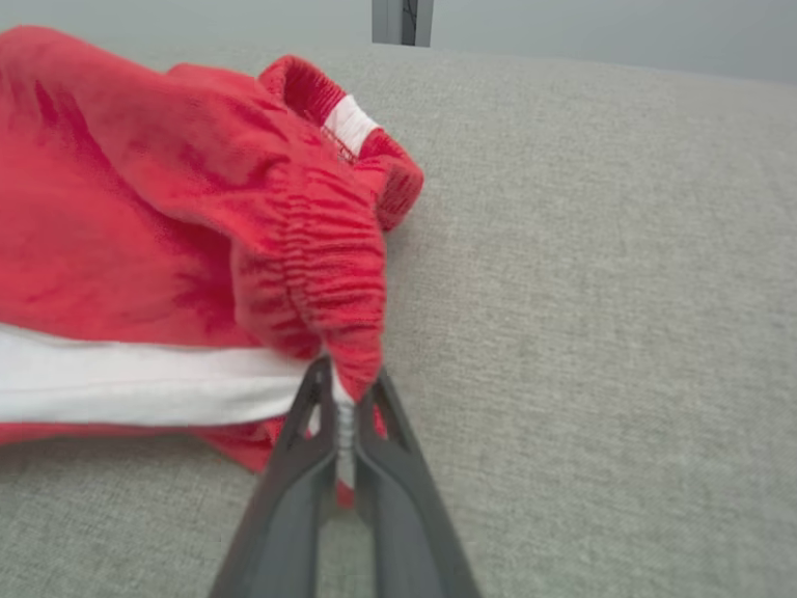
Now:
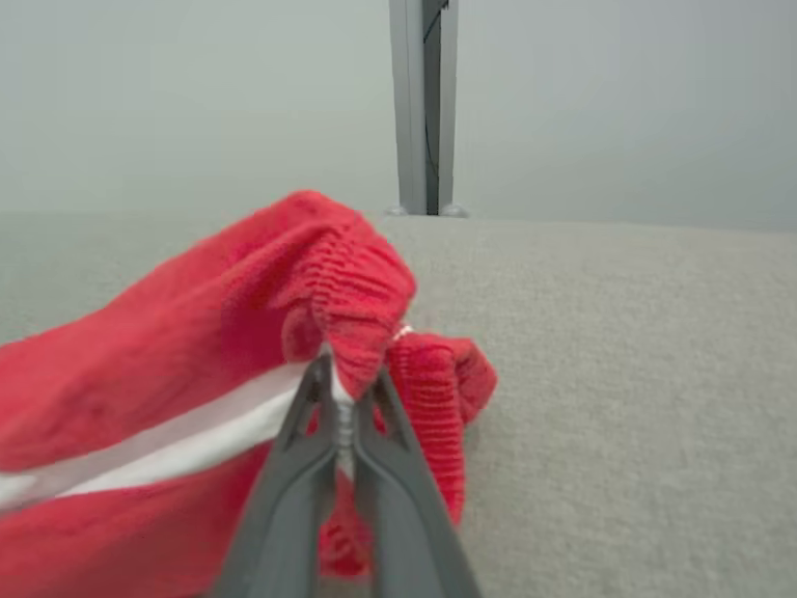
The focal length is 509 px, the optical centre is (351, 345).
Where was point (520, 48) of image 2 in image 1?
out of view
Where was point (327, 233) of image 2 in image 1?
moved
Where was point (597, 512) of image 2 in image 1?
[526, 289]
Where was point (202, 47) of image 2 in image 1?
out of view
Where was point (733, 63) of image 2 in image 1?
out of view
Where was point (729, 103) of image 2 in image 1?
out of view
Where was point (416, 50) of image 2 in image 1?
out of view
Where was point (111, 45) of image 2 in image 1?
out of view
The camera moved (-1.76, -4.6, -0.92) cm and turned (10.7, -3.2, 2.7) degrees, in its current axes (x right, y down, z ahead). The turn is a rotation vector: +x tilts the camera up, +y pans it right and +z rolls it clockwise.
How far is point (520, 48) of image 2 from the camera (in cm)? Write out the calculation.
Match in image 1: out of view, so can't triangulate
Depth: about 55.2 cm
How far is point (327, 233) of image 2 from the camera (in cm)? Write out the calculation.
Match in image 1: it moved, so can't triangulate
Depth: about 11.5 cm
